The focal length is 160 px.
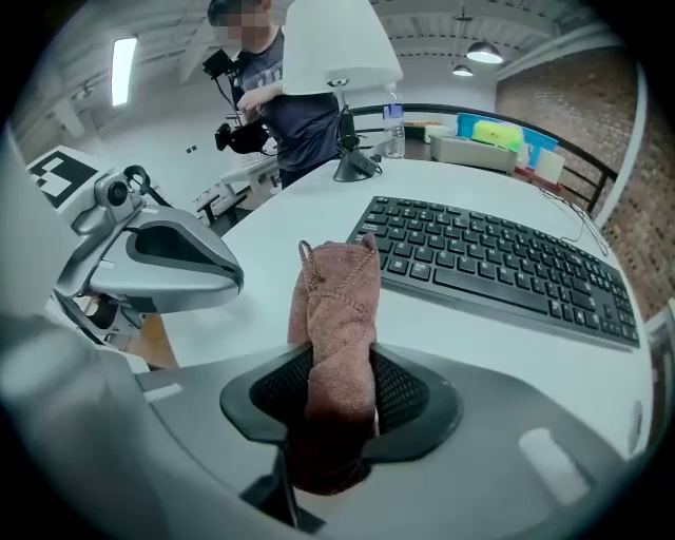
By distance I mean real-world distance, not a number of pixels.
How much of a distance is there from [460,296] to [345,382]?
10.1cm

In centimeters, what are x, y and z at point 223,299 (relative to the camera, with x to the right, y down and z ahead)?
(-7.9, 2.2, 9.3)

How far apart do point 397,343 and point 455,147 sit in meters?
0.480

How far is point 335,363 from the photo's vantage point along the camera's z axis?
3.47 inches

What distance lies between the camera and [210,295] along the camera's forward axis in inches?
3.28

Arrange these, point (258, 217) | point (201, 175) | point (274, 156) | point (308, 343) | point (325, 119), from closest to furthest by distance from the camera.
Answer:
point (308, 343) → point (258, 217) → point (325, 119) → point (274, 156) → point (201, 175)

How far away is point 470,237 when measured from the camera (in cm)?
12.9

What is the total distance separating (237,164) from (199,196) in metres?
2.152

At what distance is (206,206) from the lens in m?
1.058

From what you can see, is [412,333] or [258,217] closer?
[412,333]

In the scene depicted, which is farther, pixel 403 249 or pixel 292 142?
pixel 292 142

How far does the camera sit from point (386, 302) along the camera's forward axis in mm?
127

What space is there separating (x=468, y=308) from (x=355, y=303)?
0.094 meters

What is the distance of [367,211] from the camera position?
0.621ft

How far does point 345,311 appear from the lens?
0.345 ft

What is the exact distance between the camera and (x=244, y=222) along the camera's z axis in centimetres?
29.2

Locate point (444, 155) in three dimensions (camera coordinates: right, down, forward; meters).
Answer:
(0.274, -0.291, 0.321)

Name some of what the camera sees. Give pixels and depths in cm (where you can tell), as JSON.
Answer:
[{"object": "keyboard", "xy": [506, 264]}, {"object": "cloth", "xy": [340, 307], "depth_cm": 10.6}, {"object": "person", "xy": [264, 83]}]
